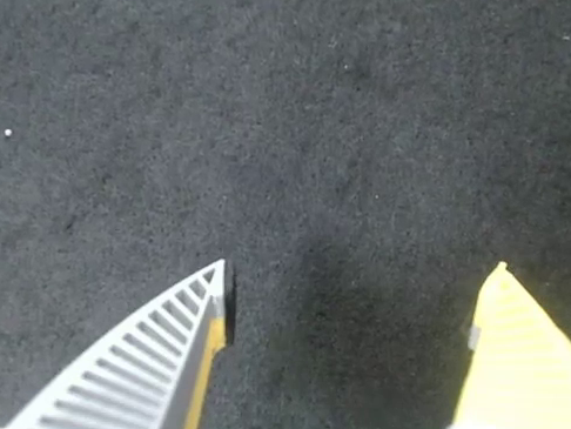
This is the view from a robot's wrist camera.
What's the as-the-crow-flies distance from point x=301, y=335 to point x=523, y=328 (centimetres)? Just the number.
6.4
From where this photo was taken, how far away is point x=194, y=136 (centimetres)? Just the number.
16.3
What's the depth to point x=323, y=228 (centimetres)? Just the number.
16.2
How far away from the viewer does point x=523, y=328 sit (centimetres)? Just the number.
11.5
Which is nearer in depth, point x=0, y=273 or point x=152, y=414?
point x=152, y=414
